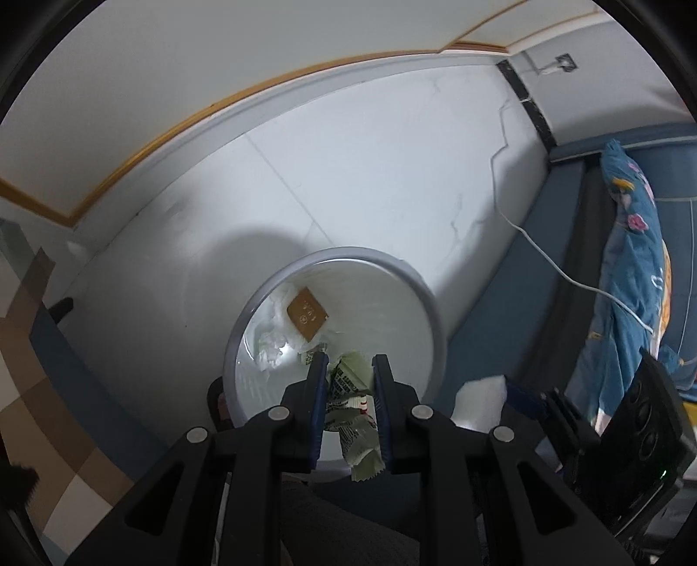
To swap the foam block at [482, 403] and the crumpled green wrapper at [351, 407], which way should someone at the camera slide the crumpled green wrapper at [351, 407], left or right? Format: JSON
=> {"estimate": "right"}
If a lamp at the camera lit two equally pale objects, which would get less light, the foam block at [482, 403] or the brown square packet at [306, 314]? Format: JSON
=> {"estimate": "the brown square packet"}
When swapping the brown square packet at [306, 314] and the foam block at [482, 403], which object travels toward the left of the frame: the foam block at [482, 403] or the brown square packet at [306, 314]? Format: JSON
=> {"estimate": "the foam block"}
